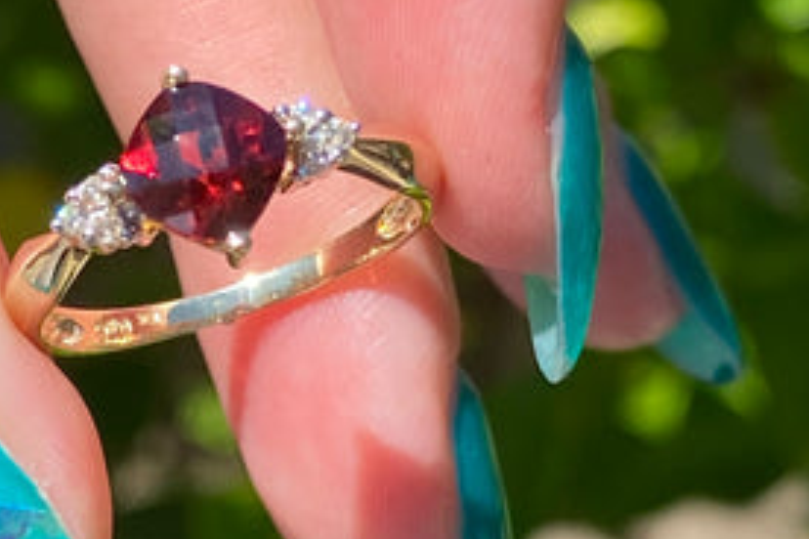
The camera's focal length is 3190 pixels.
Operator: How far away from the viewer does the ring shank sit?
Robot: ~14.7 centimeters
Operator: Distance of the jewelry held in fingers from the lens?
Robot: ~14.9 centimeters
Operator: Could you estimate how far point x=444, y=80 is from the camera?
Robot: ~15.1 centimeters
Operator: Find the distance between point x=449, y=484 and the jewelry held in fingers at x=209, y=206.
Robot: ~1.8 centimeters
Operator: How far does point x=376, y=338 lie from the point of view of this shot?
Robot: ~15.5 centimeters
Operator: Please tell me the depth of point x=490, y=27 as seen from the camera.
Robot: ~15.0 centimeters
Operator: Could you work out the distance between point x=490, y=27 and the ring shank at x=218, y=303?
Robot: ~1.8 centimeters
Operator: Could you work out the distance between point x=444, y=80 and point x=376, y=338?
Robot: ~1.3 centimeters
